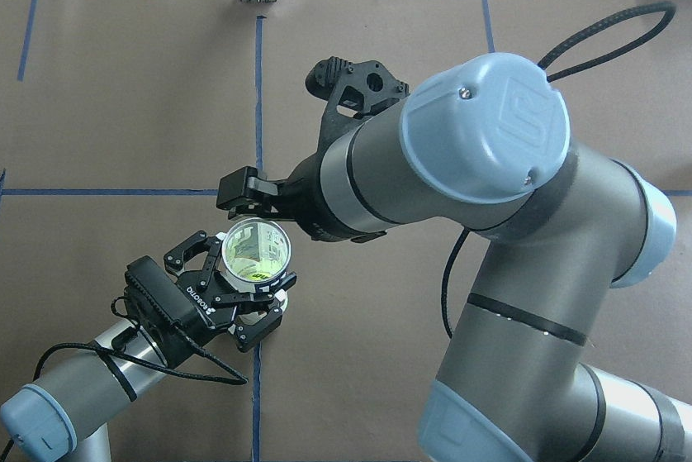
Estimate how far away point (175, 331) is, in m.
0.529
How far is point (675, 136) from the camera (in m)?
0.936
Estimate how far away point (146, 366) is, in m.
0.575
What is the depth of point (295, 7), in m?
1.023
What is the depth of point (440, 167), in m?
0.309
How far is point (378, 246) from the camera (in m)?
0.868
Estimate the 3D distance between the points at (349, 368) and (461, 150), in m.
0.547
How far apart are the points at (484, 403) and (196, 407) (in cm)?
50.8
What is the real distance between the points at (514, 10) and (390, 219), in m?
0.841
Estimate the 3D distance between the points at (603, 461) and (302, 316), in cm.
49.5
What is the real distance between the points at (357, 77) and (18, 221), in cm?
63.0
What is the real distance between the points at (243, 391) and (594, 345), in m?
0.501
